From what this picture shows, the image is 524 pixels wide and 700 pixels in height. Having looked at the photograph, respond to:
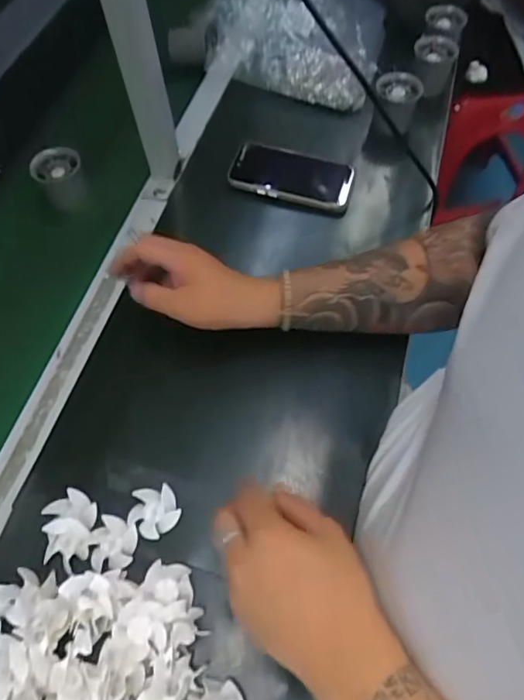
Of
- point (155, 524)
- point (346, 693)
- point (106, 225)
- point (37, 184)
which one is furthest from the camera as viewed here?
point (106, 225)

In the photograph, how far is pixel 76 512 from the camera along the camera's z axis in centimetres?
42.7

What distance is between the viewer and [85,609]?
14.65 inches

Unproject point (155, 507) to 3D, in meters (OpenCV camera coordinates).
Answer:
(-0.091, 0.133, 0.434)

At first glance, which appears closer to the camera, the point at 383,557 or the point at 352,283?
the point at 383,557

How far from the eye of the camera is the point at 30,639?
1.161 ft

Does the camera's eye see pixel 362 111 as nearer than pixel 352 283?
No

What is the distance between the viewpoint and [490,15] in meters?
0.933

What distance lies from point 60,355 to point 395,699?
406mm

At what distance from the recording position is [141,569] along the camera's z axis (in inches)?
16.25

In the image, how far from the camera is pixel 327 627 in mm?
296

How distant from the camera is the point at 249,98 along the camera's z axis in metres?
0.688

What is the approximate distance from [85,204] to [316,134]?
0.304m

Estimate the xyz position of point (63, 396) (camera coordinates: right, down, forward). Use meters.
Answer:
(-0.189, 0.044, 0.487)

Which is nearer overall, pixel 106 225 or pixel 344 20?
pixel 106 225

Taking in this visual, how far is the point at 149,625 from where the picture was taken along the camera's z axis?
37.1cm

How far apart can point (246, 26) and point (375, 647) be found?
732 mm

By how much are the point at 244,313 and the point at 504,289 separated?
0.242 m

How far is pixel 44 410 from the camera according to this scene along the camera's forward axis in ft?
1.575

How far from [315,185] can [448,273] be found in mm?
227

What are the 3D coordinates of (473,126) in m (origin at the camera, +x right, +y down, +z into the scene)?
(0.453, -0.480, 1.094)

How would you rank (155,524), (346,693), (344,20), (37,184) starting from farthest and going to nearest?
(344,20) → (37,184) → (155,524) → (346,693)

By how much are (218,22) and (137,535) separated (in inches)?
26.14
